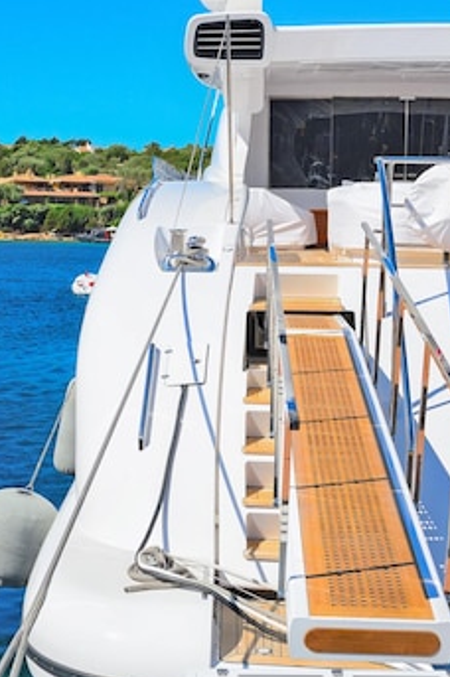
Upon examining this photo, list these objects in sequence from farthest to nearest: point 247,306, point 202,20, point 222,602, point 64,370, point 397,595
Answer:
point 64,370 → point 202,20 → point 247,306 → point 222,602 → point 397,595

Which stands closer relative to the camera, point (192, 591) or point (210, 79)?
point (192, 591)

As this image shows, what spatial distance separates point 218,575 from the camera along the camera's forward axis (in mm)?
6644

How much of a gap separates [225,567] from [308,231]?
3683mm

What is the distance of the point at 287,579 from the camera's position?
17.5 feet

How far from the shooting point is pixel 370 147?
11596 mm

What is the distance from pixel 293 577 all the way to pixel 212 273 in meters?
3.08

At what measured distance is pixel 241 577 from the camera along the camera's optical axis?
262 inches

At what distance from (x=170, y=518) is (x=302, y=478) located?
106 cm

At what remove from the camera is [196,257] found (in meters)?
8.18

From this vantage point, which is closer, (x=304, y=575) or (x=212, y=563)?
(x=304, y=575)

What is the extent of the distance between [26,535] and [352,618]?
4447mm

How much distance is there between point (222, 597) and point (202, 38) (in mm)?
5113

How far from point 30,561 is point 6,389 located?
655 inches

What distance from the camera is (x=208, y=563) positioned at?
22.1 feet

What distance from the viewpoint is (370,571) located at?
17.6 feet

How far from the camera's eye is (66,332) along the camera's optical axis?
40.1 m

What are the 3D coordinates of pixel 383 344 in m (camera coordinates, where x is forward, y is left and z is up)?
(7.98, -0.91, -0.03)

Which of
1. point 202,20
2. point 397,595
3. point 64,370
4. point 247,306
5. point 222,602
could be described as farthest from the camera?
point 64,370

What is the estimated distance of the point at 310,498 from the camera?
19.7ft

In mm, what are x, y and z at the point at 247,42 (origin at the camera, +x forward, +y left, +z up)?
(10037, -162, 2115)

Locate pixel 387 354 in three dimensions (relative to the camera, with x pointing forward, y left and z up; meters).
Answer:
(7.86, -0.92, -0.09)
